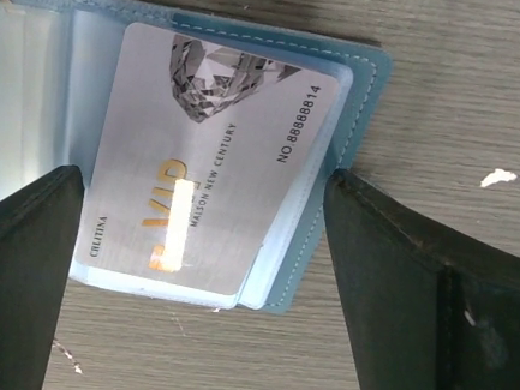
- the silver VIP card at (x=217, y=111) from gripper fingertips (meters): 0.025
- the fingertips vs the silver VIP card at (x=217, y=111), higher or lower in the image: lower
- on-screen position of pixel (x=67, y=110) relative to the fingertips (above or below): above
